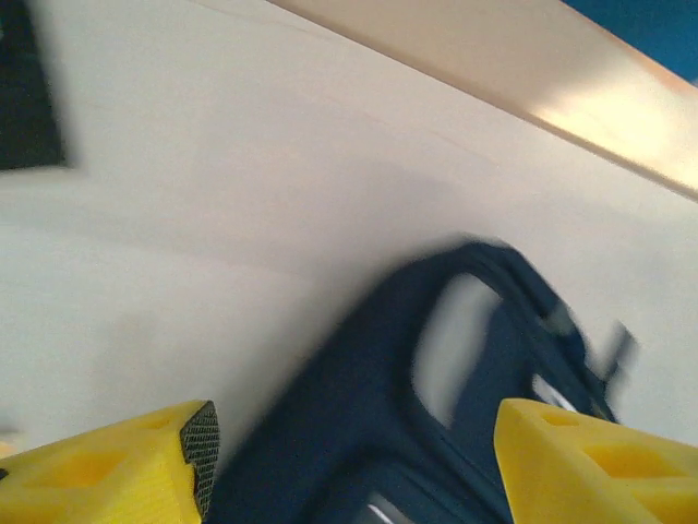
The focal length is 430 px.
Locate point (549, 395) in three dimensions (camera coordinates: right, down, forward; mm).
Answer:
(139, 95, 297)

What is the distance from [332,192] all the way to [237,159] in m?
0.081

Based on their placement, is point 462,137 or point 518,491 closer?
point 518,491

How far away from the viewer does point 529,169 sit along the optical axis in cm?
47.5

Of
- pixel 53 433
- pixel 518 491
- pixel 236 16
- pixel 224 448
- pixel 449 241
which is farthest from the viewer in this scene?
pixel 449 241

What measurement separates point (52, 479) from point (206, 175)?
278mm

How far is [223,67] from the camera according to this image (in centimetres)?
33.3

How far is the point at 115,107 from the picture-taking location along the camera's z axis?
0.295 meters

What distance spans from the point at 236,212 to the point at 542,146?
36.2cm

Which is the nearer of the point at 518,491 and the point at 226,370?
the point at 518,491

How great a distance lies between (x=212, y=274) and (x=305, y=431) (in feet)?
0.458

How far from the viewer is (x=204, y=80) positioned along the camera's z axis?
1.068 feet

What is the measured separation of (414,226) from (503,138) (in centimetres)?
16.1

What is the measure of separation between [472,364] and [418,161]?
214mm

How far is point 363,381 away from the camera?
0.236 metres

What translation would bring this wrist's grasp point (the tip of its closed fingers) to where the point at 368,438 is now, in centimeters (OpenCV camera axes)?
(0.8, 6.3, 14.0)

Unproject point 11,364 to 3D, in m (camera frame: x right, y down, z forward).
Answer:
(-0.201, 0.062, 0.252)

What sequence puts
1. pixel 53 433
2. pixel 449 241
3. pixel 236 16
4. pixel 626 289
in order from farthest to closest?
pixel 626 289 → pixel 449 241 → pixel 236 16 → pixel 53 433

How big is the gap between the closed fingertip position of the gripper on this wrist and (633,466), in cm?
5.1

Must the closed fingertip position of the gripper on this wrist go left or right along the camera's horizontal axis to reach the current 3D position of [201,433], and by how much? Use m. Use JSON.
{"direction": "left", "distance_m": 0.032}

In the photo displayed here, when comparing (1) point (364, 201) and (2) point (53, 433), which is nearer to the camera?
(2) point (53, 433)

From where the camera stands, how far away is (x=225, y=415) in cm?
30.1

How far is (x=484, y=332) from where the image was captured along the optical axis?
274 mm

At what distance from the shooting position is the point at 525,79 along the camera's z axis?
0.444 metres

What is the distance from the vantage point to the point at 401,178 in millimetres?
396

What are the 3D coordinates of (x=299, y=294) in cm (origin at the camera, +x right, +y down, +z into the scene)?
(-4.0, 2.7, 33.7)

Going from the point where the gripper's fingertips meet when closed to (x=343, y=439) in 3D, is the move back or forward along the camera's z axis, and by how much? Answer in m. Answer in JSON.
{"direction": "forward", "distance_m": 0.134}
